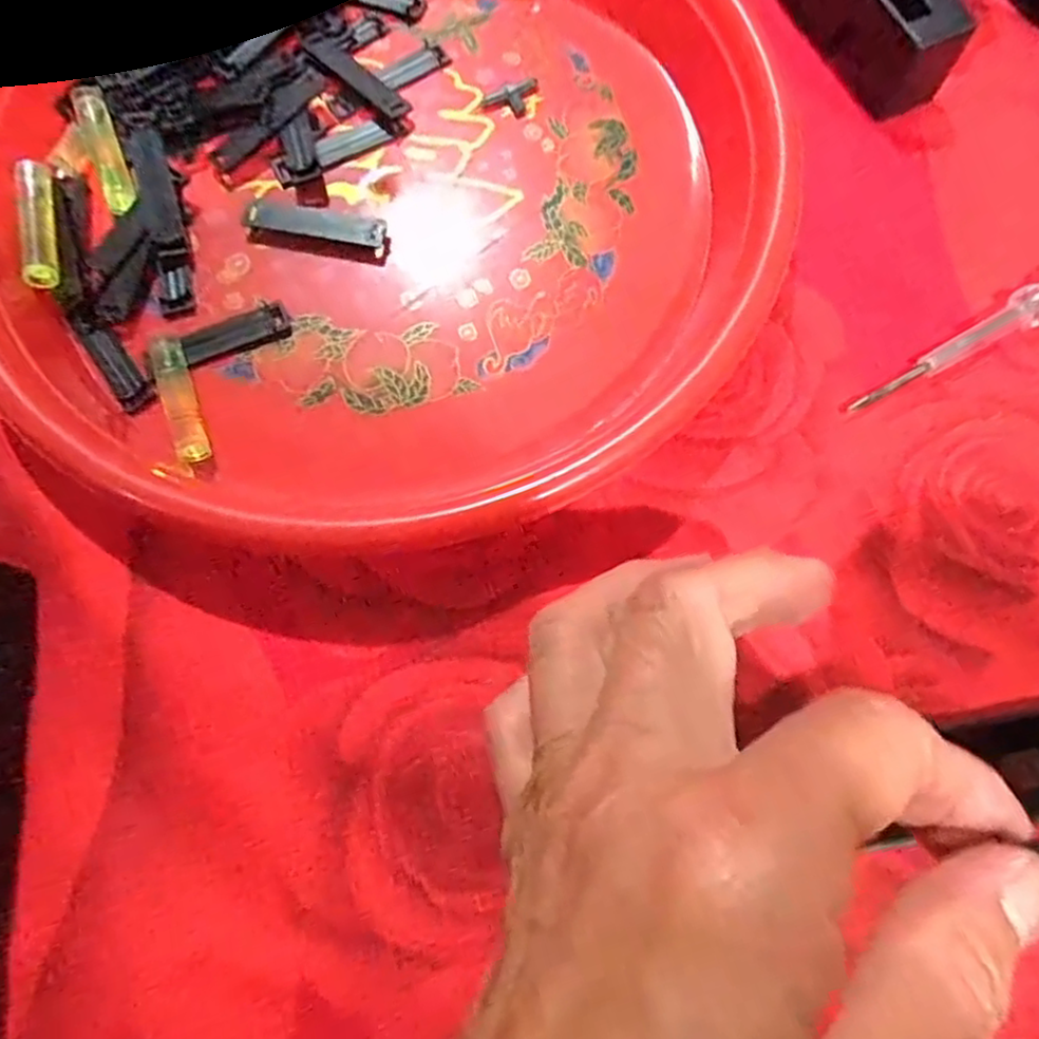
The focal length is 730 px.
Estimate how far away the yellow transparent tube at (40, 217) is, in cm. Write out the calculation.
Edges: (32, 159), (42, 291)
Real span: about 4.1 cm
Span in the image = sqrt((42 - 32)^2 + (291 - 159)^2) = 132 px
Depth = focal length * real span / span in the image = 730 * 4.1 / 132 = 22.7 cm
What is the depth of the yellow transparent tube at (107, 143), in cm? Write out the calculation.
Edges: (80, 85), (126, 213)
Real span: about 4.4 cm
Span in the image = sqrt((126 - 80)^2 + (213 - 85)^2) = 136 px
Depth = focal length * real span / span in the image = 730 * 4.4 / 136 = 23.6 cm
